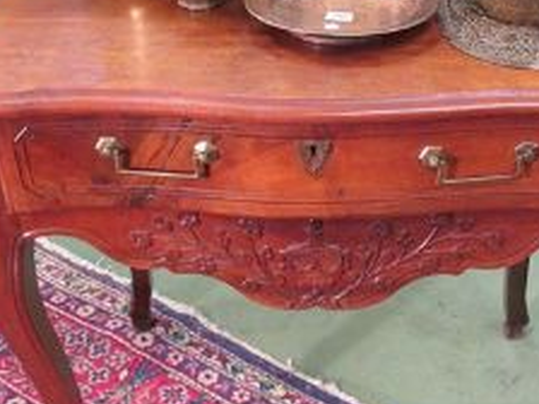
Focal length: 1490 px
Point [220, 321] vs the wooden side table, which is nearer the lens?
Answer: The wooden side table
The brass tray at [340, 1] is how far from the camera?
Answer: Roughly 6.1 ft
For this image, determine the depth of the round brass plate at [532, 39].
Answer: Roughly 5.8 ft
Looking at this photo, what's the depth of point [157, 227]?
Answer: Roughly 6.1 ft
